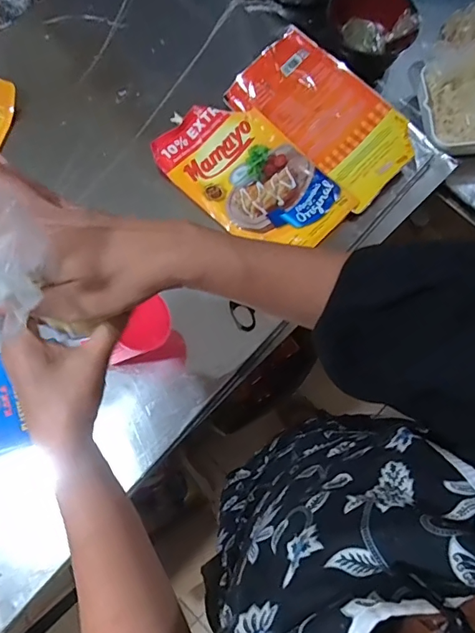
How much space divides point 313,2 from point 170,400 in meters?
0.742

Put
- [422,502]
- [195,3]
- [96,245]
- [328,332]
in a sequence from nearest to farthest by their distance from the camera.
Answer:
[422,502], [96,245], [328,332], [195,3]

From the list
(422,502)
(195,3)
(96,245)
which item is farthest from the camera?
(195,3)

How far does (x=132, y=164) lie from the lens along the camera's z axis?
66.1 cm

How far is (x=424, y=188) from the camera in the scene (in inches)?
26.89

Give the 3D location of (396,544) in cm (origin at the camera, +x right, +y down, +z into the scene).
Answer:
(7.3, 10.5, 21.8)

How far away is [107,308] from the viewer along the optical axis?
0.900 feet

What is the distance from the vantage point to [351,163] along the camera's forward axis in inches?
25.55

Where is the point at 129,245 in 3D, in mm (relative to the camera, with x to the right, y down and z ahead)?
(-63, -42, 276)

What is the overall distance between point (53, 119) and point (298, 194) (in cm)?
36.5

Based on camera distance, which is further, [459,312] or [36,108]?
[36,108]

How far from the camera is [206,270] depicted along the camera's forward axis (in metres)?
0.283

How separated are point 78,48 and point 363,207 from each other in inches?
18.92

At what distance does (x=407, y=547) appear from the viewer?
215 millimetres

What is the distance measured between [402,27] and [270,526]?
29.76 inches

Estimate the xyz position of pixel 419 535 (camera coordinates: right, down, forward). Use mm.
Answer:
(82, 99, 216)

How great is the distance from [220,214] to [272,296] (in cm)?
36.0

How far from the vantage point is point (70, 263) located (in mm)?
266

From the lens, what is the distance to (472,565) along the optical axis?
0.199m

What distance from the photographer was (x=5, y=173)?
28.7cm

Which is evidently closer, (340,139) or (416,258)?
(416,258)

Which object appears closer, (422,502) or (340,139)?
(422,502)

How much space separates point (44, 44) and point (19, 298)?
0.628 m
